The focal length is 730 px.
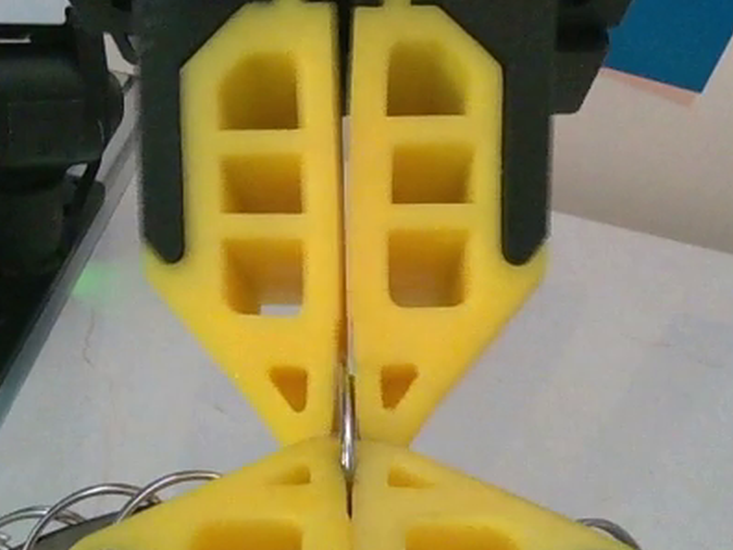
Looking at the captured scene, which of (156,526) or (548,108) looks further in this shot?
(548,108)

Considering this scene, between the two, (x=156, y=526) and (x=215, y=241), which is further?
(x=215, y=241)

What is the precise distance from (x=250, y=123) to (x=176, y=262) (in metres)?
0.022

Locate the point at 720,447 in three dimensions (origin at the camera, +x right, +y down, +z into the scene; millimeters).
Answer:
(223, 108, 474)

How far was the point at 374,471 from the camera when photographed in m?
0.082

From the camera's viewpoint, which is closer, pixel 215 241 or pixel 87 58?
pixel 215 241

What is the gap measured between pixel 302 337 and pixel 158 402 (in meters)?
0.297

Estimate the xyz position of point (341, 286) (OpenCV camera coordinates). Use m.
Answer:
(-0.003, 0.001, 0.094)

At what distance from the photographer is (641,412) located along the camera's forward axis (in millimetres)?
479

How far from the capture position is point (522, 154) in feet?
0.301

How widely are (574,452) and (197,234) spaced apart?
38.1 centimetres

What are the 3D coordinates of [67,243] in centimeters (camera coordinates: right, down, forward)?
(-18.0, -1.9, 43.0)

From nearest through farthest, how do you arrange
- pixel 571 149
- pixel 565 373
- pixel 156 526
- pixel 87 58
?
pixel 156 526 < pixel 87 58 < pixel 565 373 < pixel 571 149

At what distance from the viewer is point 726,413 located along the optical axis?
506 mm

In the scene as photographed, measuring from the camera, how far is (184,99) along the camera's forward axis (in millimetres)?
93

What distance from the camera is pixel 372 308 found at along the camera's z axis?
0.093 metres

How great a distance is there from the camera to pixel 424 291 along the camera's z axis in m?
0.105

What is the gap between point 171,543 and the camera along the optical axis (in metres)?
0.067

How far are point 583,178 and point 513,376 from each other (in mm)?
344

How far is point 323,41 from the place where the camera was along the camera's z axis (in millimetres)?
92

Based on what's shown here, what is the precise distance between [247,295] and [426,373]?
2.7 cm

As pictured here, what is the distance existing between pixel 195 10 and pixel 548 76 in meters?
0.047

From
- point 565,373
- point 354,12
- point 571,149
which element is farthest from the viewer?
point 571,149
